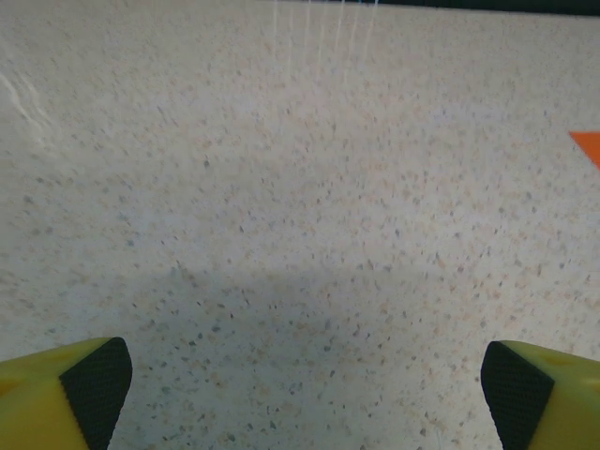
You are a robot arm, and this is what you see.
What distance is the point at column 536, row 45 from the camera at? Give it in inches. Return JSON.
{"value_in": 14}
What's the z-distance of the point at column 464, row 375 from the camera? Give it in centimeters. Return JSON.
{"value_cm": 17}
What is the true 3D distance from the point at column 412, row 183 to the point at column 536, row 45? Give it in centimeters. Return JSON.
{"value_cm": 26}
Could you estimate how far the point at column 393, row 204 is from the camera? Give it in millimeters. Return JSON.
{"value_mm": 225}
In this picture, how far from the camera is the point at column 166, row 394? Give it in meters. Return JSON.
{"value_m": 0.15}
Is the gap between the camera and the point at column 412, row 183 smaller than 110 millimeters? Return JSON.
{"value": false}
